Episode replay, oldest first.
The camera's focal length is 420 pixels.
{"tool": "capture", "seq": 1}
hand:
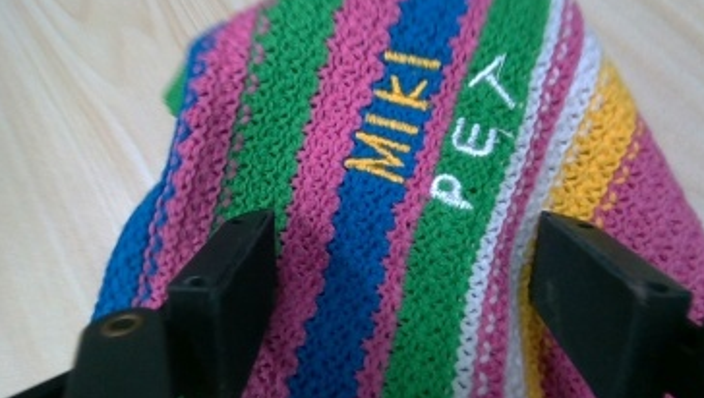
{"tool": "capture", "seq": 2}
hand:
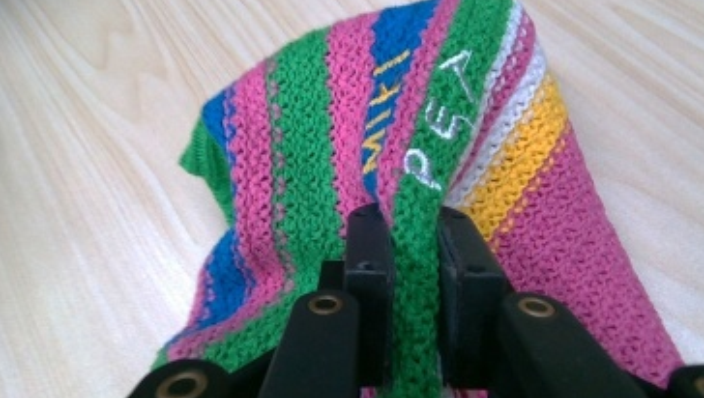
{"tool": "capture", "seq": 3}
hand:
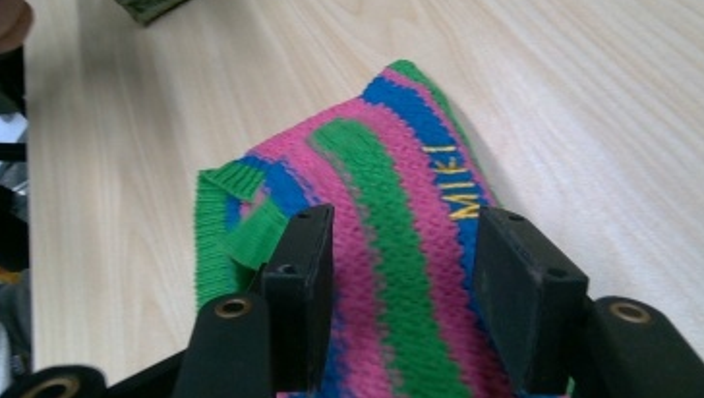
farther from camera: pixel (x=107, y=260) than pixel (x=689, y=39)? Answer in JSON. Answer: {"estimate": true}
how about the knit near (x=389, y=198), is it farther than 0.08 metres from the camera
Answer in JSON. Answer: {"estimate": true}
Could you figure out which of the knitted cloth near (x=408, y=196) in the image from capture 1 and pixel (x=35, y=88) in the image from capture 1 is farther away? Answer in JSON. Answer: {"estimate": "pixel (x=35, y=88) in the image from capture 1"}
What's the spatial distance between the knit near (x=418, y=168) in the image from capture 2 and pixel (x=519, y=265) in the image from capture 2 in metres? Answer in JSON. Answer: {"estimate_m": 0.043}
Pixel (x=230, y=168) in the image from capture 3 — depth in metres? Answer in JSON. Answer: {"estimate_m": 0.203}
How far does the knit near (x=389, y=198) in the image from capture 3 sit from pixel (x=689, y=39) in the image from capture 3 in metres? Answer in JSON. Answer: {"estimate_m": 0.143}
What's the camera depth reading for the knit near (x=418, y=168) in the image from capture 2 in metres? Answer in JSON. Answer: {"estimate_m": 0.096}
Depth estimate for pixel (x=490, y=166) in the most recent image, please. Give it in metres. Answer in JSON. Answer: {"estimate_m": 0.178}
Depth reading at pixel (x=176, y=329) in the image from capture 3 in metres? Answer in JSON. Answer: {"estimate_m": 0.194}
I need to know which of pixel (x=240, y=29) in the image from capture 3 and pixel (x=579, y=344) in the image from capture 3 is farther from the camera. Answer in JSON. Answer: {"estimate": "pixel (x=240, y=29) in the image from capture 3"}
